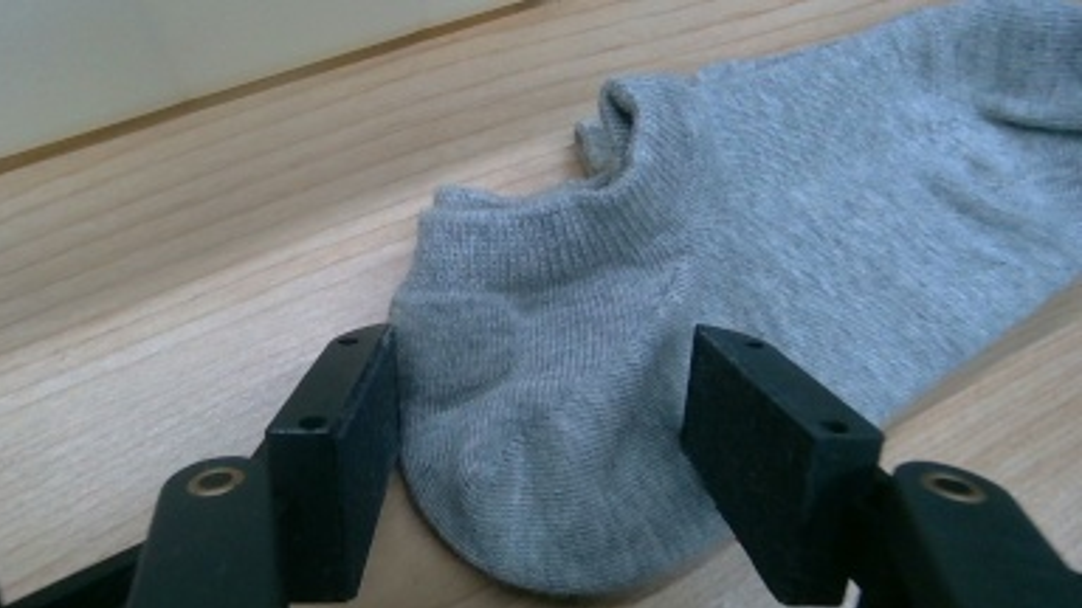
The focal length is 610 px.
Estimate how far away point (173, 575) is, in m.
0.052
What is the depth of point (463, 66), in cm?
14.9
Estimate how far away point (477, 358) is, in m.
0.098
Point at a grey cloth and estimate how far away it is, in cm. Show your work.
Position in the image: (826, 204)
Opposite edges: (634, 77), (834, 390)
Size in pixels = √((834 - 634)² + (390 - 77)²) = 371 px
True size ≈ 7.1 cm
Distance = focal length · true size / size in pixels = 610 · 7.1 / 371 = 11.7 cm
